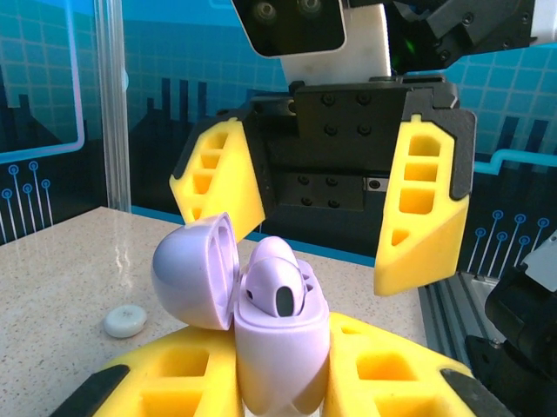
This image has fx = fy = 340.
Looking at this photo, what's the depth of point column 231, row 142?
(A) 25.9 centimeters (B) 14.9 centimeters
B

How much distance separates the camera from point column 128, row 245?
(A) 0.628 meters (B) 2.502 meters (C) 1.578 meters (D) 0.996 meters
A

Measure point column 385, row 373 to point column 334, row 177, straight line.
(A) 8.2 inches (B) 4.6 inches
B

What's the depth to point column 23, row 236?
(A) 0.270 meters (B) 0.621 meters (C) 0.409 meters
B

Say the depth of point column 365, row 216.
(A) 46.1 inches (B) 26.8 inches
B

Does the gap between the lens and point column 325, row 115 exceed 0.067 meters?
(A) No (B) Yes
B

